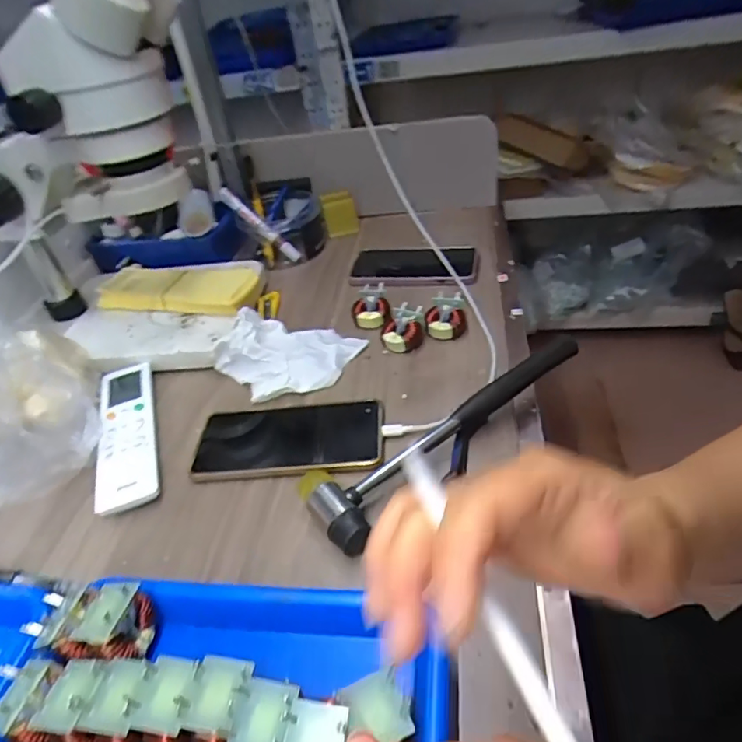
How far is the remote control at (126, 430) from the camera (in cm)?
49.5
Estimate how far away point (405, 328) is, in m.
0.54
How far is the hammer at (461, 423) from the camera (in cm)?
43.5
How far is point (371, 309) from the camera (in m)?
0.58
